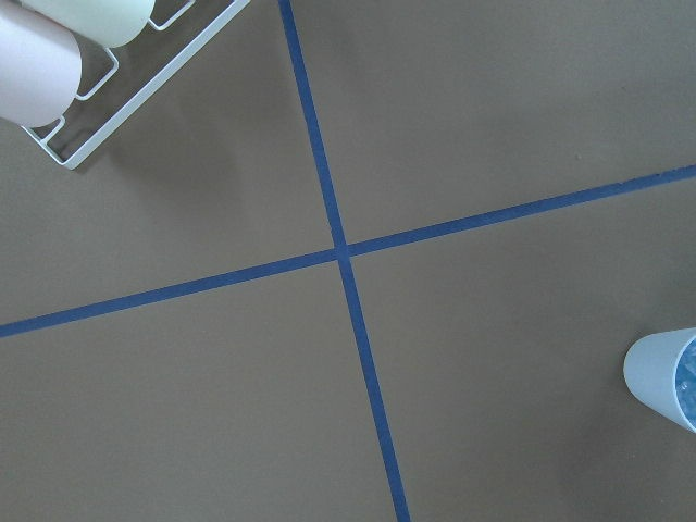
Let me know the depth of point (264,49). Measure in inches. No need to be exact.
Answer:
Around 17 inches.
Depth estimate for point (513,351), please. Measure in inches. No need to be exact.
Answer:
Around 16 inches.
In the actual world, point (264,49) is how far from point (236,469)? Measure in inches. No need to be exact.
Answer:
Around 14 inches.
